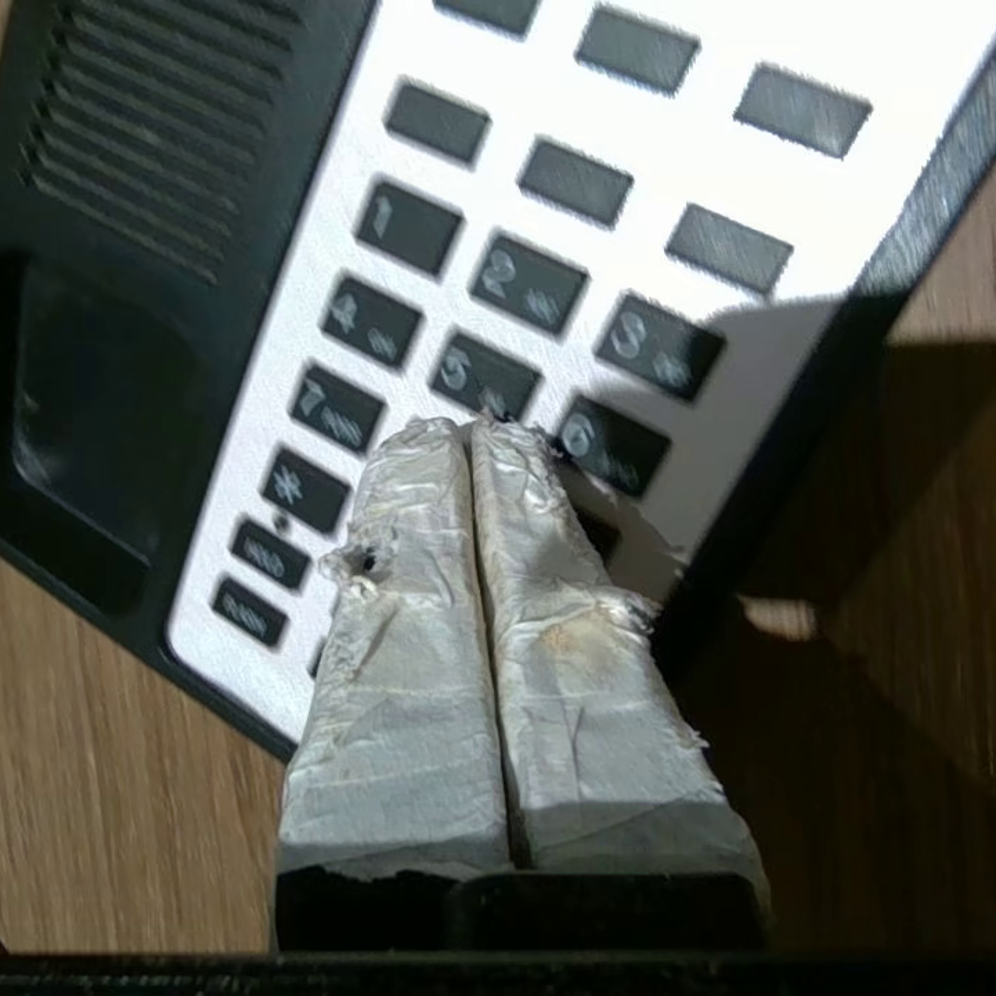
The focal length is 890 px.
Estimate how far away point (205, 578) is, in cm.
15.3
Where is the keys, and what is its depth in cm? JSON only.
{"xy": [522, 282], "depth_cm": 11.9}
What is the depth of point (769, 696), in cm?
15.9
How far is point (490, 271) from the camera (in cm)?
12.0
